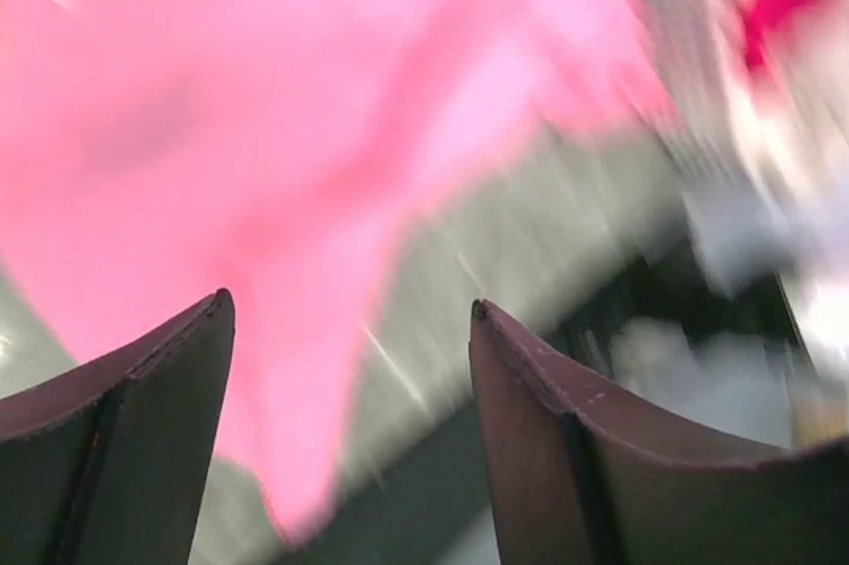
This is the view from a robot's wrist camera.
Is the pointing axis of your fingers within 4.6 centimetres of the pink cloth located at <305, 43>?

no

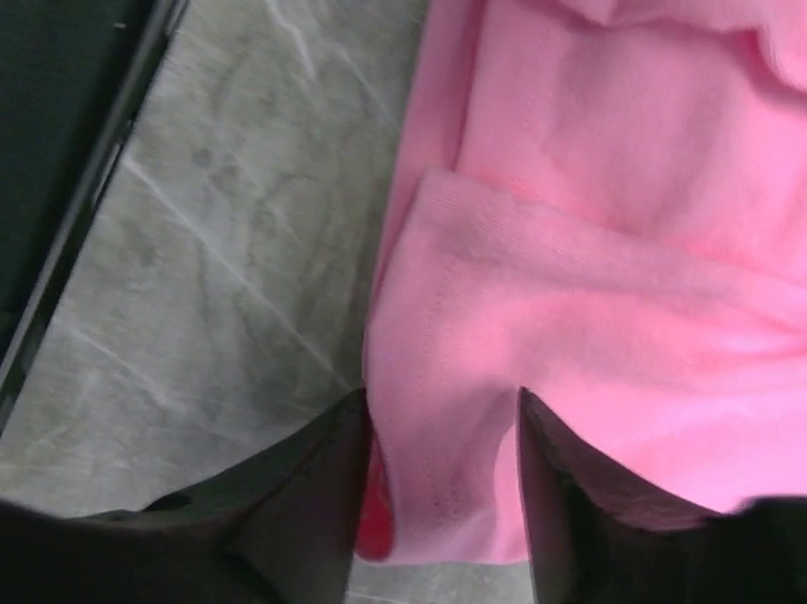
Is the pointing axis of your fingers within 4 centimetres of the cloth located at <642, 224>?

no

